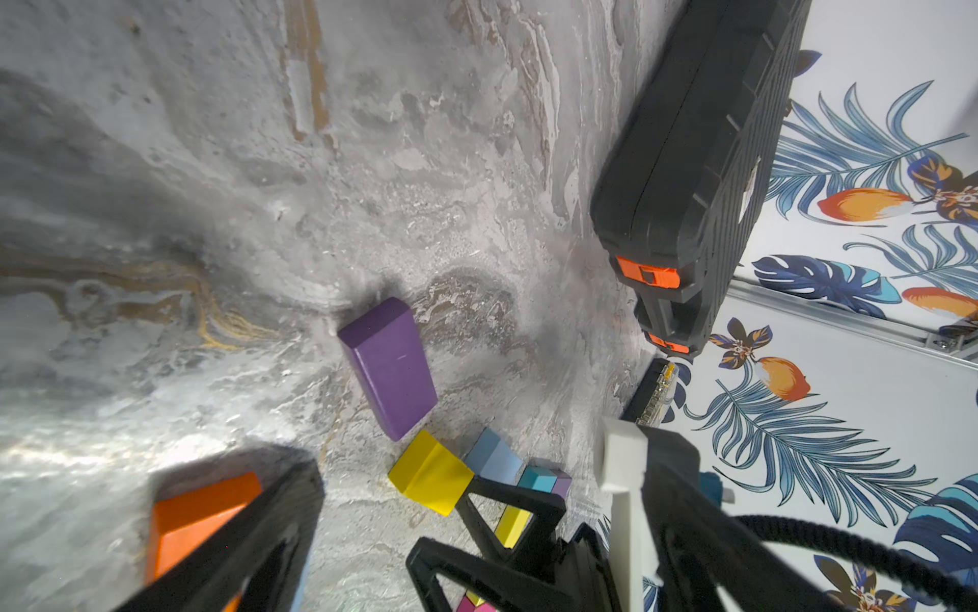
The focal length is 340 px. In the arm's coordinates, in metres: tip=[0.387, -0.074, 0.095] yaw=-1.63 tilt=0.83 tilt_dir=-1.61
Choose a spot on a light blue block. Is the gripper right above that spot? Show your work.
Light blue block: at (490, 460)
Going straight down, the gripper lands at: (351, 369)
Error right in the image ≈ 0.087 m
Error up in the image ≈ -0.128 m
Image right, in the arm's axes = (cos(yaw), sin(yaw)) = (cos(-1.63), sin(-1.63)) = (-0.059, -0.998)
Image up, in the arm's axes = (-sin(yaw), cos(yaw)) = (0.998, -0.059)
Move = error right × image right + error up × image up = 0.087 × (-0.059, -0.998) + (-0.128) × (0.998, -0.059) = (-0.133, -0.079) m
Target = tip + move = (0.387, -0.074) + (-0.133, -0.079) = (0.254, -0.153) m
Length of the move = √((-0.133)² + (-0.079)²) = 0.155 m
Lined up (within 0.02 m)? 0.155 ≥ 0.02, so no
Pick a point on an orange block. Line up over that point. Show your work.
Orange block: at (188, 517)
Going straight down, the gripper lands at: (351, 369)
Error right in the image ≈ -0.059 m
Error up in the image ≈ -0.022 m
Image right, in the arm's axes = (cos(yaw), sin(yaw)) = (cos(-1.63), sin(-1.63)) = (-0.059, -0.998)
Image up, in the arm's axes = (-sin(yaw), cos(yaw)) = (0.998, -0.059)
Move = error right × image right + error up × image up = -0.059 × (-0.059, -0.998) + (-0.022) × (0.998, -0.059) = (-0.018, 0.060) m
Target = tip + move = (0.387, -0.074) + (-0.018, 0.060) = (0.369, -0.014) m
Length of the move = √((-0.018)² + 0.060²) = 0.063 m
Already lined up (within 0.02 m)? 0.063 ≥ 0.02, so no
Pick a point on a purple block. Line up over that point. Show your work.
Purple block: at (382, 340)
Going straight down, the gripper lands at: (351, 369)
Error right in the image ≈ 0.014 m
Error up in the image ≈ 0.008 m
Image right, in the arm's axes = (cos(yaw), sin(yaw)) = (cos(-1.63), sin(-1.63)) = (-0.059, -0.998)
Image up, in the arm's axes = (-sin(yaw), cos(yaw)) = (0.998, -0.059)
Move = error right × image right + error up × image up = 0.014 × (-0.059, -0.998) + 0.008 × (0.998, -0.059) = (0.007, -0.014) m
Target = tip + move = (0.387, -0.074) + (0.007, -0.014) = (0.394, -0.088) m
Length of the move = √(0.007² + (-0.014)²) = 0.016 m
Already lined up (within 0.02 m)? 0.016 < 0.02, so yes
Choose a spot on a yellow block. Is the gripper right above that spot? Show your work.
Yellow block: at (429, 475)
Going straight down, the gripper lands at: (351, 369)
Error right in the image ≈ 0.030 m
Error up in the image ≈ -0.086 m
Image right, in the arm's axes = (cos(yaw), sin(yaw)) = (cos(-1.63), sin(-1.63)) = (-0.059, -0.998)
Image up, in the arm's axes = (-sin(yaw), cos(yaw)) = (0.998, -0.059)
Move = error right × image right + error up × image up = 0.030 × (-0.059, -0.998) + (-0.086) × (0.998, -0.059) = (-0.088, -0.025) m
Target = tip + move = (0.387, -0.074) + (-0.088, -0.025) = (0.299, -0.099) m
Length of the move = √((-0.088)² + (-0.025)²) = 0.091 m
Lined up (within 0.02 m)? 0.091 ≥ 0.02, so no
